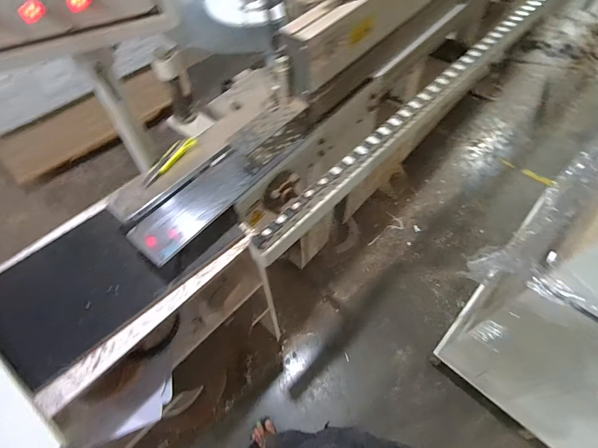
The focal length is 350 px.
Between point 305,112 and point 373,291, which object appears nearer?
point 305,112

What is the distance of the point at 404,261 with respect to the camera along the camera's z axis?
1.747m

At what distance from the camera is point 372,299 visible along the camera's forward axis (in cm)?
163.2

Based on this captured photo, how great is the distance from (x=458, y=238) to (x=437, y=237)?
0.328ft

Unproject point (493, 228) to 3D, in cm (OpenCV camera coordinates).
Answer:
(102.3, 2.1, 184.7)

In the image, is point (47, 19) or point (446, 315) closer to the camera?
point (47, 19)

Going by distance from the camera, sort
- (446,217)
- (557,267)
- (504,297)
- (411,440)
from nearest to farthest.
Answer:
(557,267), (504,297), (411,440), (446,217)

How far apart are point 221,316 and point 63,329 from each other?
384mm

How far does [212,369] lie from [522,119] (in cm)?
234.2

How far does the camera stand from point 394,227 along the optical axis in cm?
182.2

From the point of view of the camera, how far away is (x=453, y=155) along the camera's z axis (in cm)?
207.6

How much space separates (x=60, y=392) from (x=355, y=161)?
2.713ft

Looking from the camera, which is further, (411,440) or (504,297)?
(411,440)

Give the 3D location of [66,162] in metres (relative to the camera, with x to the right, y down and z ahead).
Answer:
(-1.395, -0.368, 2.111)

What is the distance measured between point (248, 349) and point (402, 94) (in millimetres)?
1252

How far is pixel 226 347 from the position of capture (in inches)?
58.25

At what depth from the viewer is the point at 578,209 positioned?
2.675ft

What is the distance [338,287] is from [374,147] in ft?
2.878

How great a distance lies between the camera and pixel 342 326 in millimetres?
1578

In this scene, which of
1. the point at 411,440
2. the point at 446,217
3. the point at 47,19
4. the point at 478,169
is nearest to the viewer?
the point at 47,19

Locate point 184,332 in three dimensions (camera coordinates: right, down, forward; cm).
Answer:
(-32.7, 31.0, 100.7)

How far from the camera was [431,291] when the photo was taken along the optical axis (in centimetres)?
162.4

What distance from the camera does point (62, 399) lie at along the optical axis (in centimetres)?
69.8
